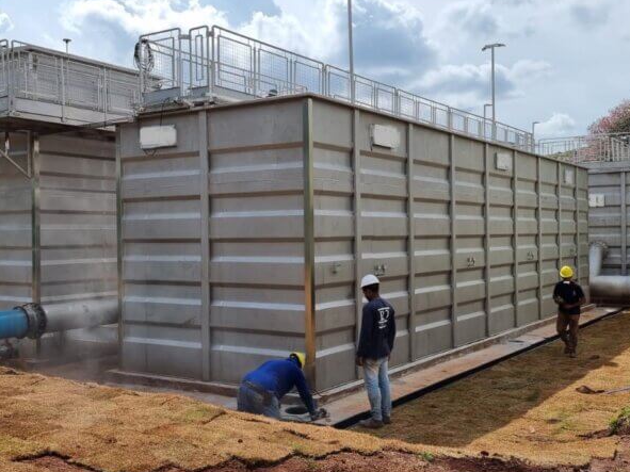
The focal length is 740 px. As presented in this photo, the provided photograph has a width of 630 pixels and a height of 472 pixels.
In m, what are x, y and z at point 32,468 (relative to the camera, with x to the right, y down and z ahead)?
(-1.97, 1.62, 5.08)

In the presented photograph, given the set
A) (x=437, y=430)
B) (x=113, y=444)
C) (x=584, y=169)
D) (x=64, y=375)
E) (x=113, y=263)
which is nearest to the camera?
(x=113, y=444)

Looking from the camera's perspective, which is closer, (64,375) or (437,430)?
(437,430)

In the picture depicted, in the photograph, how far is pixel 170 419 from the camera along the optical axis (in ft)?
21.3

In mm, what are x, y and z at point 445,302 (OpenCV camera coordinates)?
(2072, 1059, 12058)

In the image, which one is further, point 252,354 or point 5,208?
point 5,208

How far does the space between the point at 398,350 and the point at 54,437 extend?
5.94 meters

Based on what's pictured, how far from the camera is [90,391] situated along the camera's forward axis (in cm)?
739

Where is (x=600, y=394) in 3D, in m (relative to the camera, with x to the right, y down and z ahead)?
(3.85, 2.15, 10.29)

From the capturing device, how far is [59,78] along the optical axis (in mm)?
11591

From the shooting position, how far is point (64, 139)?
11779 millimetres

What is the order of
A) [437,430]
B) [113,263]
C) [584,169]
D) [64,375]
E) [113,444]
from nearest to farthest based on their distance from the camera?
[113,444]
[437,430]
[64,375]
[113,263]
[584,169]

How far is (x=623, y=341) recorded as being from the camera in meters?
15.1

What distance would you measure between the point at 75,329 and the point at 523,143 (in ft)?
37.0

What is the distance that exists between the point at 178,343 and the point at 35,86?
458cm

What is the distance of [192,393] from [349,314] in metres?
2.22

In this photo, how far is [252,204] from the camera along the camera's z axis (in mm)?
9185

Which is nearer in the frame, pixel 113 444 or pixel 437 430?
pixel 113 444

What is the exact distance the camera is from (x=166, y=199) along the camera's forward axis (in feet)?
32.4

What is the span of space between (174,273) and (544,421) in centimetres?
497

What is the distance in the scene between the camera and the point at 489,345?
44.4 ft

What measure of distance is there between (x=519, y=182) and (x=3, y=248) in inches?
393

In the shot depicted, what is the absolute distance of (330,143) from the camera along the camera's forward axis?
9227 millimetres
